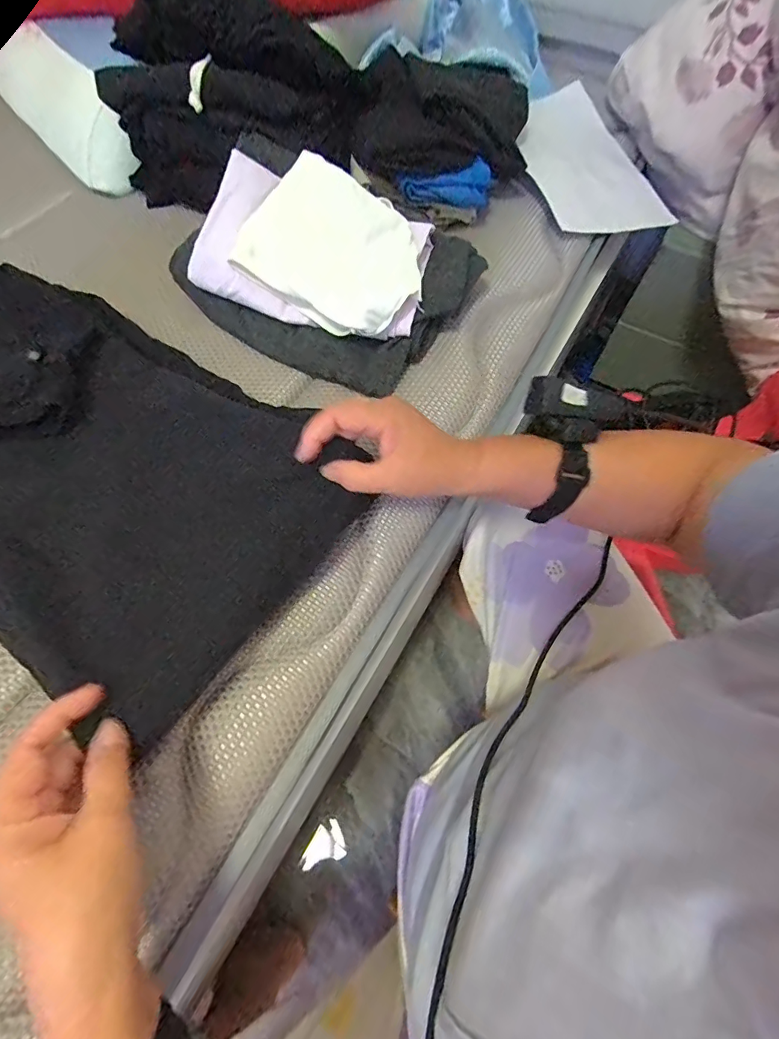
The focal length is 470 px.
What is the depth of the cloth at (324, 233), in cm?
44.4
